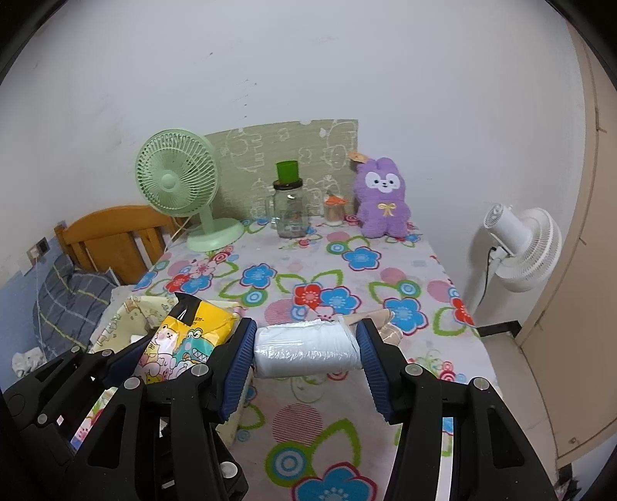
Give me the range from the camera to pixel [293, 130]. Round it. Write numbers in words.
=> Fifty-six centimetres.
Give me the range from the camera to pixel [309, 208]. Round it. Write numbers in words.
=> Sixty-nine centimetres.
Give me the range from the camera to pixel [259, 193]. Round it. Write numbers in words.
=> Sixty-seven centimetres.
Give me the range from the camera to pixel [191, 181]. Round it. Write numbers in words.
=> Forty-four centimetres.
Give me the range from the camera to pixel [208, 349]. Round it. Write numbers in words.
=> Ten centimetres.
